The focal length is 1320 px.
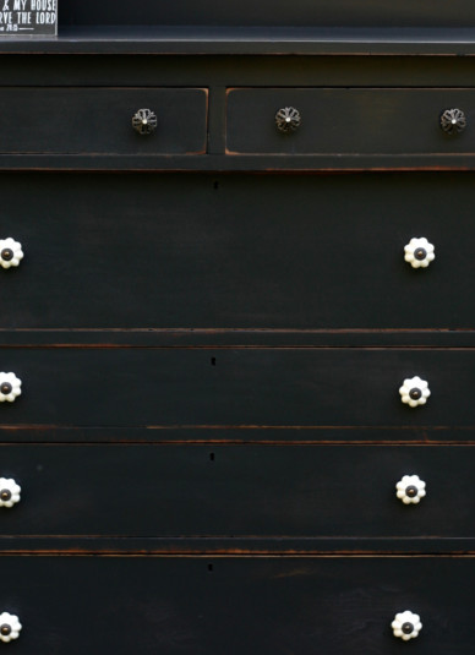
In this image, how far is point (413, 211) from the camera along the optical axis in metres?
2.29

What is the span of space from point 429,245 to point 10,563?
36.7 inches

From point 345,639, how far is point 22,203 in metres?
0.97

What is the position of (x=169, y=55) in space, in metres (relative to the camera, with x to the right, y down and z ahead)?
(-0.11, -0.46, 2.18)

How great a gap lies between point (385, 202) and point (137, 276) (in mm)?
449

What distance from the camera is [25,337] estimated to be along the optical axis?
2290 mm

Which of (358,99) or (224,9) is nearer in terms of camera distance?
(358,99)

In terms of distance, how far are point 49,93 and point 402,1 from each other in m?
0.83

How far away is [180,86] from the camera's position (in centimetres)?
220

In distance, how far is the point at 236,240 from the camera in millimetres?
2287

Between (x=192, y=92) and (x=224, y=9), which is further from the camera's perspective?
(x=224, y=9)

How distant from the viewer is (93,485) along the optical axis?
235 centimetres

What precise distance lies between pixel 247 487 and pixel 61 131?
2.32ft

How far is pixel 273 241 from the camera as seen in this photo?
7.52 feet

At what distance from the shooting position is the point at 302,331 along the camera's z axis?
2.31 meters

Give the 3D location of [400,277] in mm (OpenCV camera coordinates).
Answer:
(286, -88, 2310)

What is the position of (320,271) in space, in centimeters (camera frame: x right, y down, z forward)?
(14, -10, 230)

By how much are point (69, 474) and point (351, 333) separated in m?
0.56

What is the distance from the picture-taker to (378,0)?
104 inches

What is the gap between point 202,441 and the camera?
2339 millimetres
